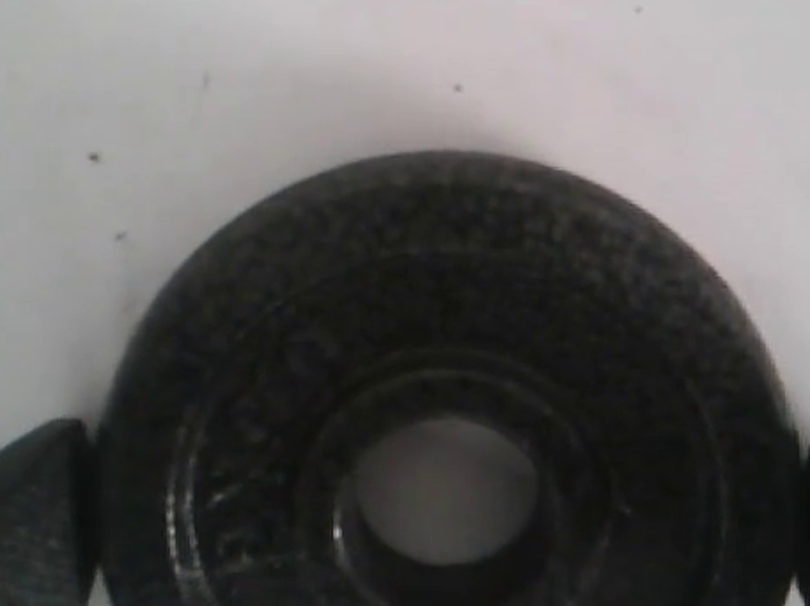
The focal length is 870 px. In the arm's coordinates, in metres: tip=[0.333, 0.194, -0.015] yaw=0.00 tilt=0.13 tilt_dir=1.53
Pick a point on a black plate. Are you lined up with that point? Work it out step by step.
Black plate: at (443, 309)
Going straight down, the gripper lands at: (453, 484)
Offset right in the picture ~ -0.002 m
Offset up in the picture ~ 0.029 m
Picture right, in the arm's axes = (cos(yaw), sin(yaw)) = (cos(0.00), sin(0.00)) = (1.000, 0.000)
Picture up, in the arm's axes = (-sin(yaw), cos(yaw)) = (0.000, 1.000)
Move = offset right * picture right + offset up * picture up = -0.002 * (1.000, 0.000) + 0.029 * (0.000, 1.000) = (-0.002, 0.029) m
Target = tip + move = (0.333, 0.194) + (-0.002, 0.029) = (0.331, 0.223) m
Length of the move = sqrt((-0.002)**2 + 0.029**2) = 0.029 m
Lined up (within 0.02 m)? 0.029 >= 0.02, so no
